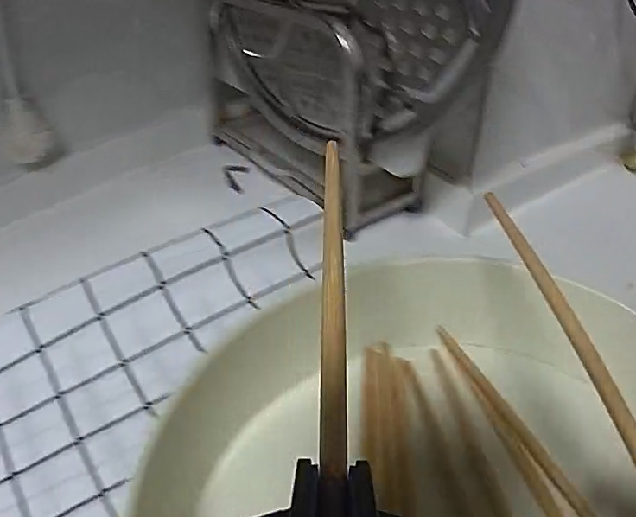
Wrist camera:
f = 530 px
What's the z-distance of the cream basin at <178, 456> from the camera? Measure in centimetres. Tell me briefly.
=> Depth: 20.5 centimeters.
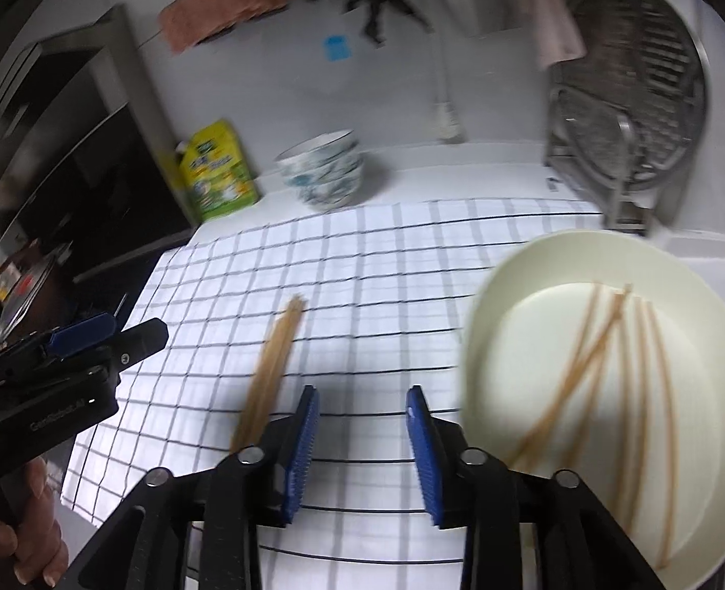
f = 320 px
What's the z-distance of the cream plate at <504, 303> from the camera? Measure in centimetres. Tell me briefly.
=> Depth: 23.9 centimeters.
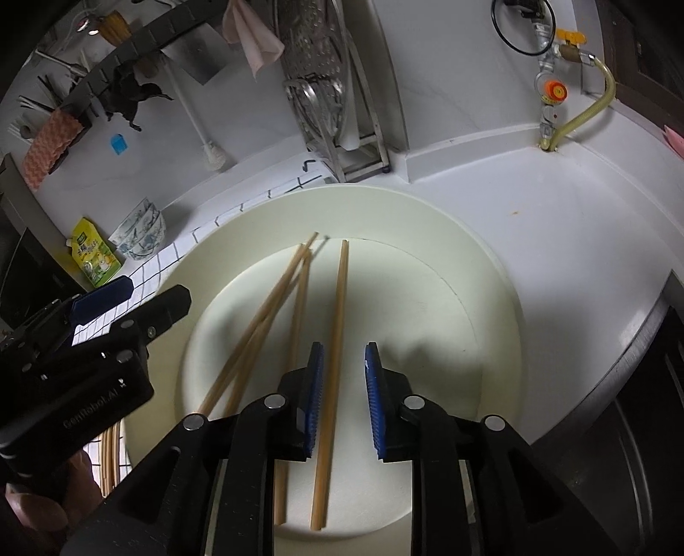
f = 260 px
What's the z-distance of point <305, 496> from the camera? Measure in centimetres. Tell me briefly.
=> Depth: 12.9 centimeters.
